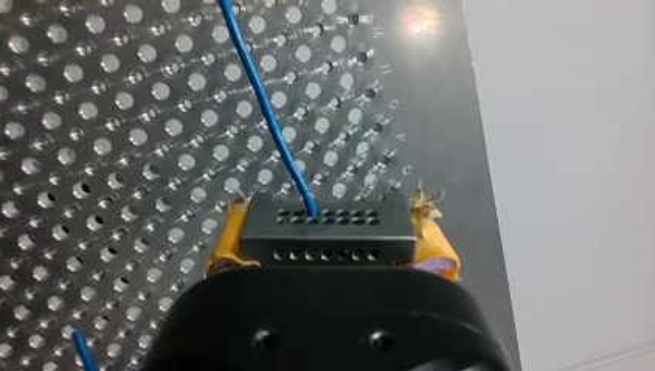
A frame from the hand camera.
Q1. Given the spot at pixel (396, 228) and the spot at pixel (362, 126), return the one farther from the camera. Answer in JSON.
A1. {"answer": "spot at pixel (362, 126)"}

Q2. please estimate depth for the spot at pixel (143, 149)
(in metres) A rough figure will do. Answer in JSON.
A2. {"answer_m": 0.26}

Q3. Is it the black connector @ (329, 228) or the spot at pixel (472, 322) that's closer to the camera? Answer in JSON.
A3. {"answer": "spot at pixel (472, 322)"}

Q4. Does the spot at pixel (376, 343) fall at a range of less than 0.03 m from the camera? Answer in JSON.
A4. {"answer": false}

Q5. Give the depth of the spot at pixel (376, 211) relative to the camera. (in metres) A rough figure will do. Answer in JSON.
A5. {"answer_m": 0.12}

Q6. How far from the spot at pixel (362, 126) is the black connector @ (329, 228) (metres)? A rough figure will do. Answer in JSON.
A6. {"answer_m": 0.16}

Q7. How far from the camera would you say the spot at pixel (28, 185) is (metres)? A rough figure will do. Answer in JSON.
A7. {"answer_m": 0.25}

